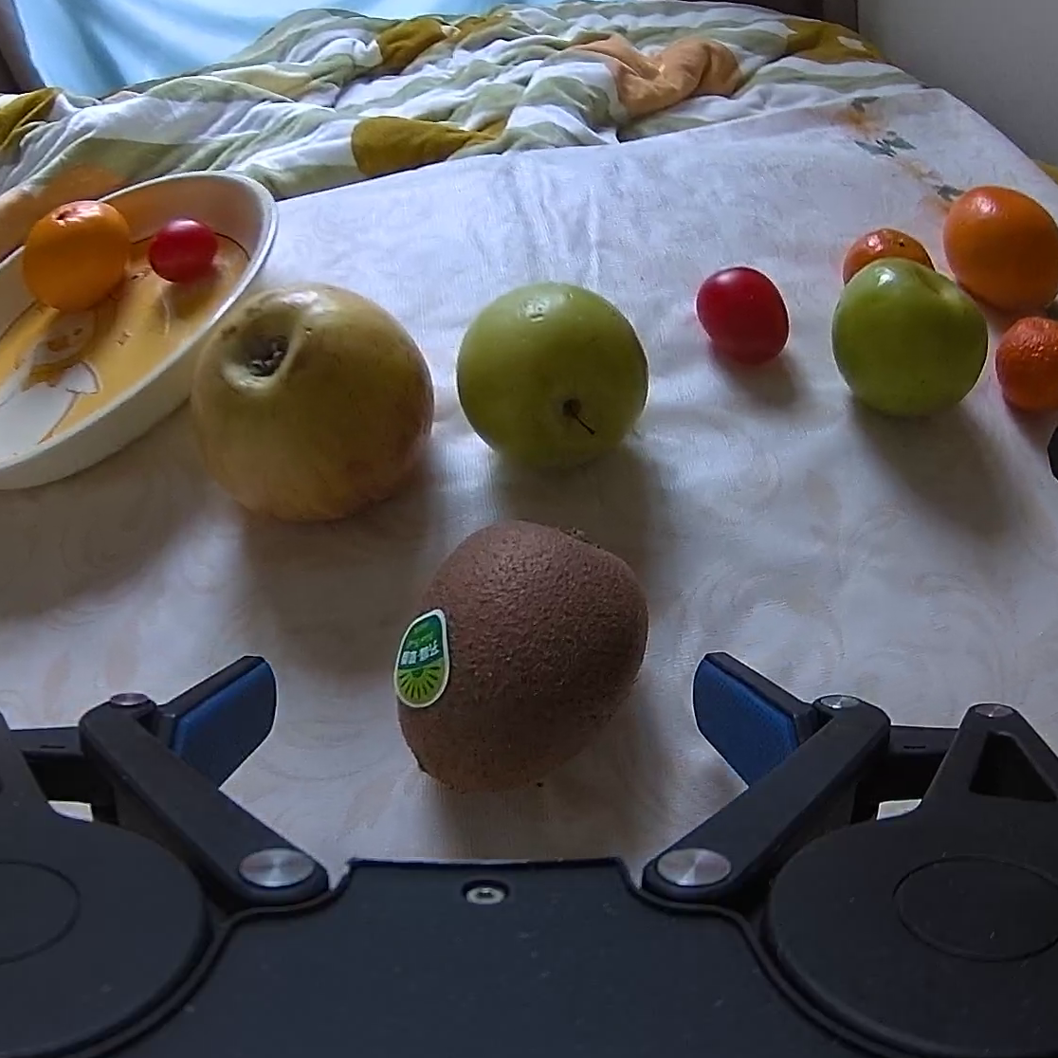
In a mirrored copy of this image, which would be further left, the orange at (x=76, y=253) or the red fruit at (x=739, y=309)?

the red fruit

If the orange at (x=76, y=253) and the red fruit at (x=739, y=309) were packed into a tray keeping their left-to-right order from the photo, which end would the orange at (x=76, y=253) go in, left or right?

left

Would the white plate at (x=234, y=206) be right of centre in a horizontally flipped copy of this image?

yes

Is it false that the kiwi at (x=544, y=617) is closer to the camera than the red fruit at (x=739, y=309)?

no

